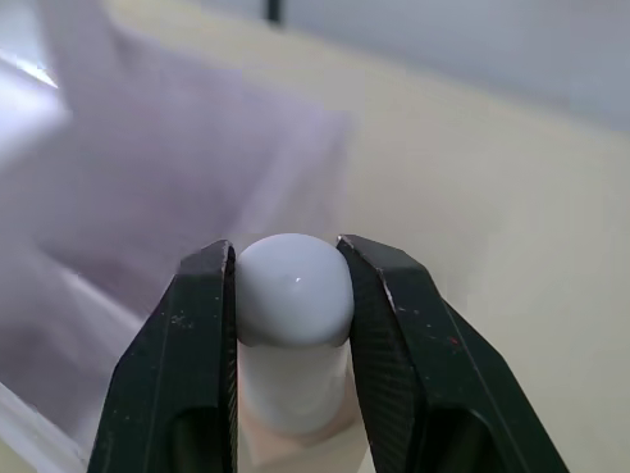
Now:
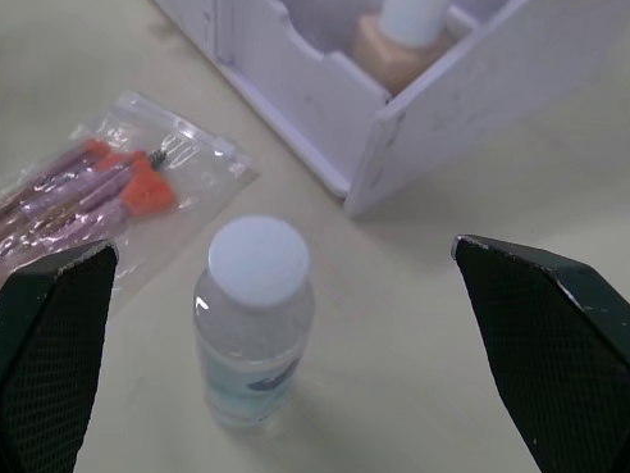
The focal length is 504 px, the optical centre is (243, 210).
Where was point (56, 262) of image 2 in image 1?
on the gripper
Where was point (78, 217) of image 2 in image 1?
out of view
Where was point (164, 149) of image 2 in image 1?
out of view
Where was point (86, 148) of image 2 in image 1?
out of view
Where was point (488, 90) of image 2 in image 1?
hidden
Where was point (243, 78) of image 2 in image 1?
out of view
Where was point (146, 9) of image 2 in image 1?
out of view
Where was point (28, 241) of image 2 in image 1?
out of view
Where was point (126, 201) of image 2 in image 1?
out of view
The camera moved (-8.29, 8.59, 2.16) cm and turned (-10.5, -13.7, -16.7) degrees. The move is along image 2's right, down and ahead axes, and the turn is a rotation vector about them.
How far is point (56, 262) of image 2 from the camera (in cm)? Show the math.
Same point in image 1: it moves with the camera, so can't triangulate
Depth by eye ≈ 8.2 cm
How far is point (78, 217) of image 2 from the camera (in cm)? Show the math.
Same point in image 1: out of view, so can't triangulate
Depth by eye ≈ 22.6 cm
